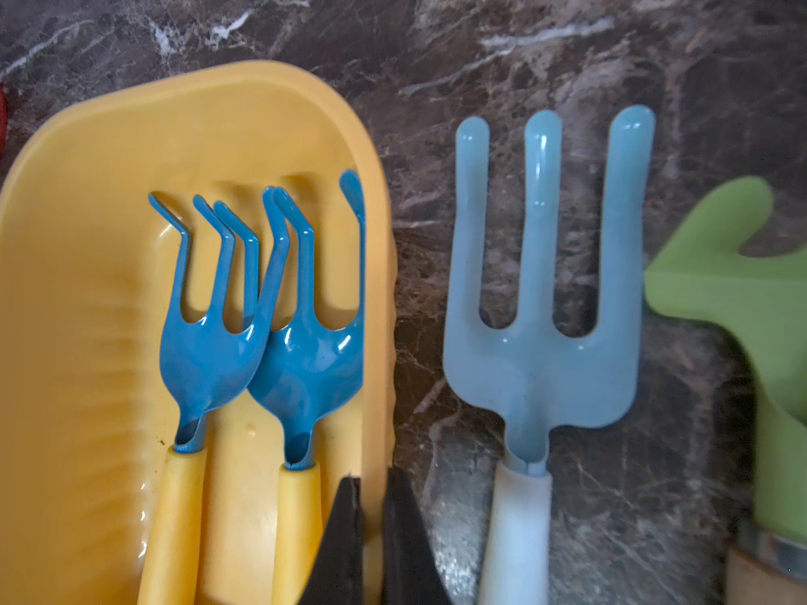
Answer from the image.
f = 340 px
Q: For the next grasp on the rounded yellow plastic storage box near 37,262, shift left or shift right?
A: Left.
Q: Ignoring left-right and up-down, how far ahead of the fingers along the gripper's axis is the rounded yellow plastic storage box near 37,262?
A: About 6.6 cm.
